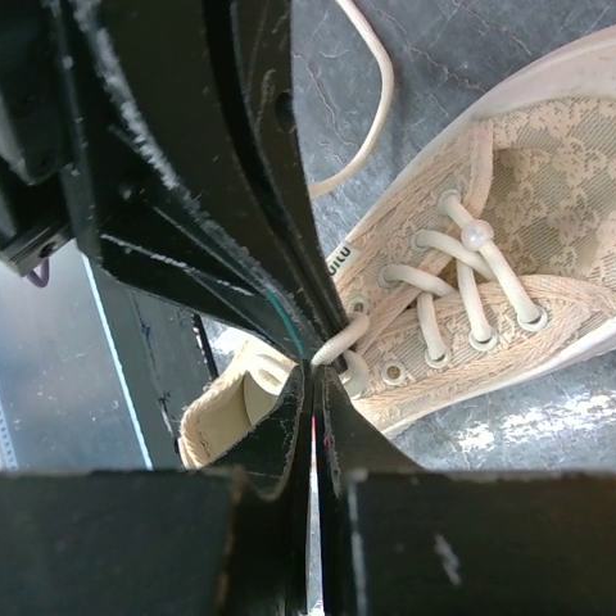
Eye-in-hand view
1. In this picture, the shoe is left of the gripper or right?
Right
2. Along the tool's pointing axis, how far past the tip is the shoe? A rough figure will do.
0.04 meters
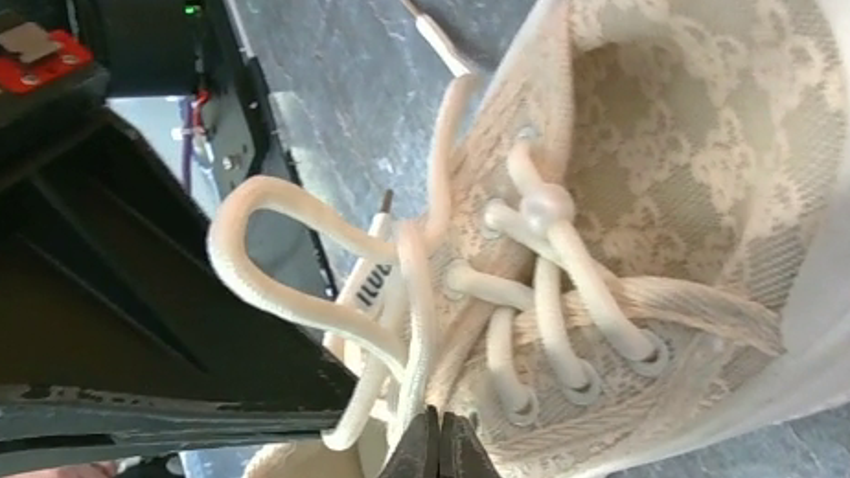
3. In this picture, the shoe at <738, 193> is left of the gripper or right?
Right
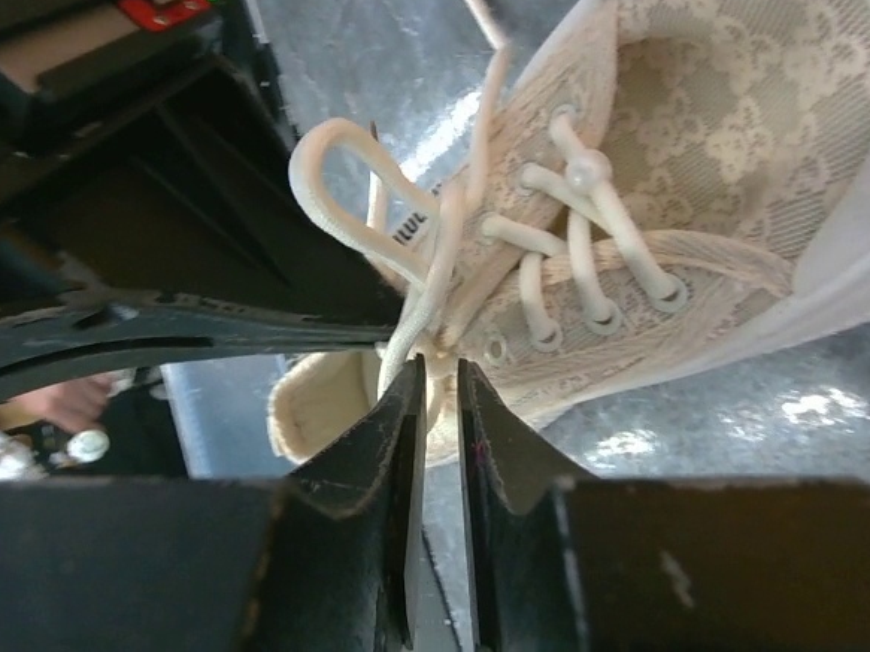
4. In this picture, the shoe is left of the gripper or right?
Right
